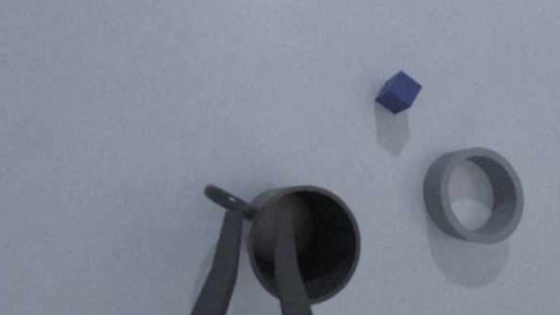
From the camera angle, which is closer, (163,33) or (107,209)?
(107,209)

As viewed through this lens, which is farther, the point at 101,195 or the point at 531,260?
the point at 531,260

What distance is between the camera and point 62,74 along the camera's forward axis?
232 millimetres

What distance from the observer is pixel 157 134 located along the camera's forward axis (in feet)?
0.785

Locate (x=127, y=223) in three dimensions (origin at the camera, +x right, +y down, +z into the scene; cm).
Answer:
(-12.7, 5.5, 22.6)

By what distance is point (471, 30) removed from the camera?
0.315m

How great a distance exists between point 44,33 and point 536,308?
0.540 metres

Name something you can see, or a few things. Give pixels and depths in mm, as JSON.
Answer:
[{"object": "cube", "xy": [398, 92], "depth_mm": 257}, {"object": "mug", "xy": [313, 236], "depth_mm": 243}]

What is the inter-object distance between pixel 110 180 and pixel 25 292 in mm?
101

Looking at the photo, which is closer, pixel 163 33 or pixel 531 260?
pixel 163 33

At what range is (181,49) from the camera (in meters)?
0.253

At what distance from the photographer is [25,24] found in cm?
23.2

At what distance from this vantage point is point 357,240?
0.164 meters

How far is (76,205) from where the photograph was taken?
0.725 feet

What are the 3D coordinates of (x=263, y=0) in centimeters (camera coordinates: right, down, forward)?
(-1.7, -15.9, 27.4)

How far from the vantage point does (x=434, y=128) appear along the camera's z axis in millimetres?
290

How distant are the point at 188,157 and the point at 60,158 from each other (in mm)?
101

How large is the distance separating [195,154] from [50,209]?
12.1 centimetres
